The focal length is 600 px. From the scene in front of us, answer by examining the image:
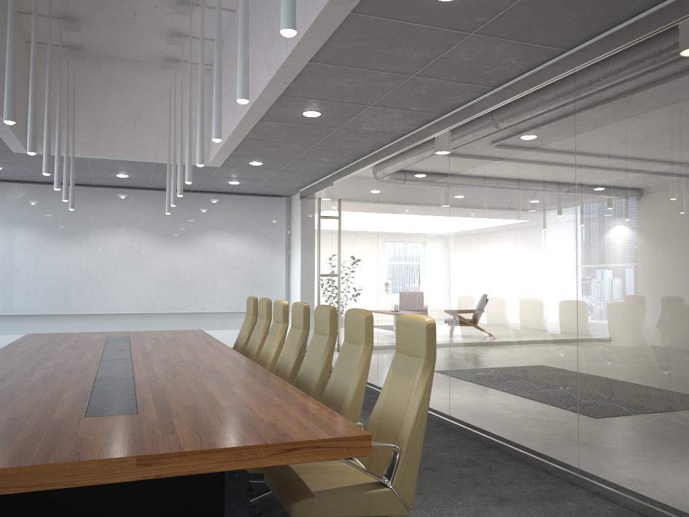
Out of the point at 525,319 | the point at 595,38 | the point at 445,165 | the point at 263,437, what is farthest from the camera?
the point at 445,165

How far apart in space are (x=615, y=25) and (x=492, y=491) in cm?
362

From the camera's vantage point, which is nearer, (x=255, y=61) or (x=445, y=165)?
(x=255, y=61)

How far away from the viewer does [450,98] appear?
20.2ft

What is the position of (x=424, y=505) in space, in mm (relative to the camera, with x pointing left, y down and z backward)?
(-581, 1783, -4313)

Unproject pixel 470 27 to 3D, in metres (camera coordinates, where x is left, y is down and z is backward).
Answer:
(-0.94, -1.72, -4.43)

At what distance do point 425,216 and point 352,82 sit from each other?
2152mm

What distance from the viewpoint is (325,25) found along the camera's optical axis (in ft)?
14.4

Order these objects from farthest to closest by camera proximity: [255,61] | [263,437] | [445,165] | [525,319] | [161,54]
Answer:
[161,54]
[445,165]
[255,61]
[525,319]
[263,437]

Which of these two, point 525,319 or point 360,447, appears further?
point 525,319

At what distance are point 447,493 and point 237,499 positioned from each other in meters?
1.59

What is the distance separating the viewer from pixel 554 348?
5.03 metres

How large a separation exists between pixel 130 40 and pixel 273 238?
5459 millimetres

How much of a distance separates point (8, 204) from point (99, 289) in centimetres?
227

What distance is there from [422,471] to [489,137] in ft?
10.7

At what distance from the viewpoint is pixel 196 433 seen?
2791mm

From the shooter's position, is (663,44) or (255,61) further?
(255,61)

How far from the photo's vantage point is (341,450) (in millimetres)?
2743

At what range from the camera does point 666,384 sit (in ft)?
13.1

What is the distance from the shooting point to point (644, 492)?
4.14 m

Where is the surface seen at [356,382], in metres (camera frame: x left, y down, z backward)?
(-0.09, 0.89, -4.28)

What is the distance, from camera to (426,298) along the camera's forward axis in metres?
7.16

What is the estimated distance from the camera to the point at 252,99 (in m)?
6.34
